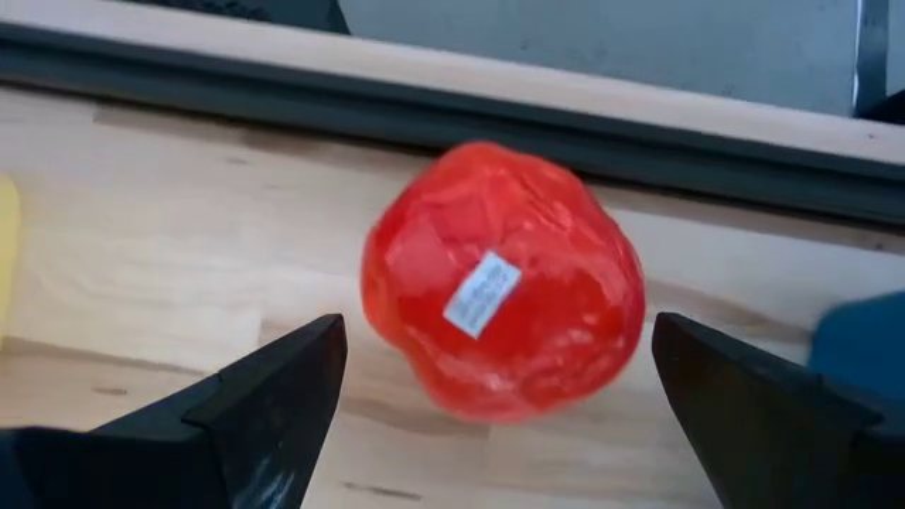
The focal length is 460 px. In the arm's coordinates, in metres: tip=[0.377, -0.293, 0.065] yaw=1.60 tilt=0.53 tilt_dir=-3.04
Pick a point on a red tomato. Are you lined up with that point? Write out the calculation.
Red tomato: at (504, 283)
Where the gripper would land: (502, 335)
Gap right in the image ≈ 0.000 m
Gap up in the image ≈ 0.012 m
Image right, in the arm's axes = (cos(yaw), sin(yaw)) = (cos(1.60), sin(1.60)) = (-0.029, 1.000)
Image up, in the arm's axes = (-sin(yaw), cos(yaw)) = (-1.000, -0.029)
Move = gap right × image right + gap up × image up = 0.000 × (-0.029, 1.000) + 0.012 × (-1.000, -0.029) = (-0.012, 0.000) m
Target = tip + move = (0.377, -0.293) + (-0.012, 0.000) = (0.365, -0.293) m
Length of the move = √((-0.012)² + 0.000²) = 0.012 m
Lined up (within 0.02 m)? 0.012 < 0.02, so yes
